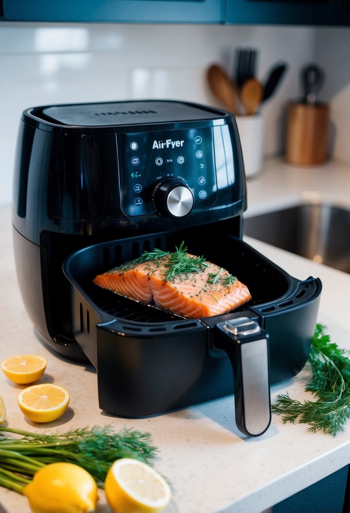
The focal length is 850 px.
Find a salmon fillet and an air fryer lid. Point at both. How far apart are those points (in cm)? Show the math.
Salmon fillet: pixel (176, 287), depth ~ 100.3 cm
Air fryer lid: pixel (128, 113), depth ~ 108.9 cm
Offset in the image plane ~ 23.0 cm
Depth offset = 108.9 - 100.3 = 8.6 cm
Straight-line distance = sqrt(offset in the image plane**2 + depth offset**2) = sqrt(23.0**2 + 8.6**2) = 24.6 cm
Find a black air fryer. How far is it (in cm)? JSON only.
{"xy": [133, 213], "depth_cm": 101.8}
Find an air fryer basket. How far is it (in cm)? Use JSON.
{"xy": [176, 341], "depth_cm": 90.6}
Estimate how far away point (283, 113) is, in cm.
206.6
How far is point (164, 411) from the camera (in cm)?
95.4
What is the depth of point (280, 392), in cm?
101.5
